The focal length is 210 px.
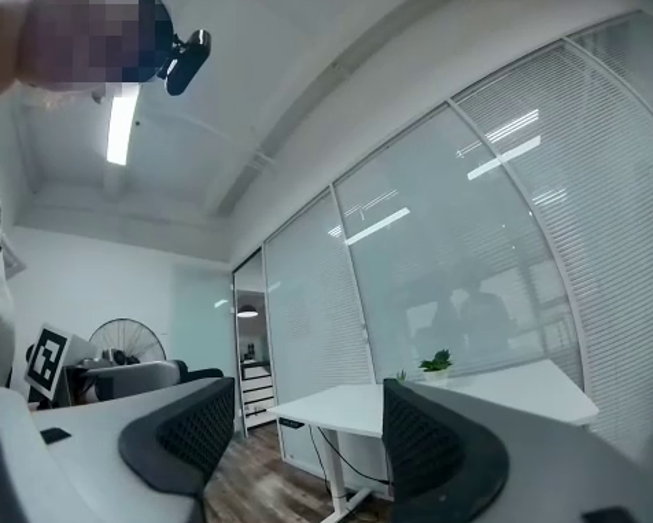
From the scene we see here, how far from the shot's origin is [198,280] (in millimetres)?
2346

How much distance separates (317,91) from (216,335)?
3.027m

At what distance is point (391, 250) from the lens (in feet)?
4.077

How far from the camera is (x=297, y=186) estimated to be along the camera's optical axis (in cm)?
199.0

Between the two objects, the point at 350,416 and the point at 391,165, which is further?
the point at 391,165

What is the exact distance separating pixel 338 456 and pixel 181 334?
2.086 metres

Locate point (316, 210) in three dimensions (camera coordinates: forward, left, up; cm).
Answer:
(177.8, 8.5, 44.0)

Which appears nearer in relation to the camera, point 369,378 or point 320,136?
point 369,378

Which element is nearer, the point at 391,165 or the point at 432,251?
the point at 432,251

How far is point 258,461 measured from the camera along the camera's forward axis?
136.4cm

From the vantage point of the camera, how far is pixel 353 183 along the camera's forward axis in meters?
1.541

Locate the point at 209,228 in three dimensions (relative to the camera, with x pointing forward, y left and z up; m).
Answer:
(2.783, 1.724, 0.515)

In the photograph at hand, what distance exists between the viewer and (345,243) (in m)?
1.490

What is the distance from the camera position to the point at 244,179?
271.1 cm

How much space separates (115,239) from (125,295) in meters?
0.721

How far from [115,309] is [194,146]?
2.037 m

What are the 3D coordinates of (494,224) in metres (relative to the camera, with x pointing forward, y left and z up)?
(0.879, -0.821, 0.192)

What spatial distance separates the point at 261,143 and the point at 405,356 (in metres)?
2.457

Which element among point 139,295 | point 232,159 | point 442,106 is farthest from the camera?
point 232,159

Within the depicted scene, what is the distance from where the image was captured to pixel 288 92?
171.0 centimetres

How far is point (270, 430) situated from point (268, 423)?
0.175 m

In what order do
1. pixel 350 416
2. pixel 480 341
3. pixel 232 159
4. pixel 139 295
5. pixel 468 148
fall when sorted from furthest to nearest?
pixel 232 159 > pixel 139 295 > pixel 468 148 > pixel 480 341 > pixel 350 416

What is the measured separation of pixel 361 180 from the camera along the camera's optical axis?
149.5cm
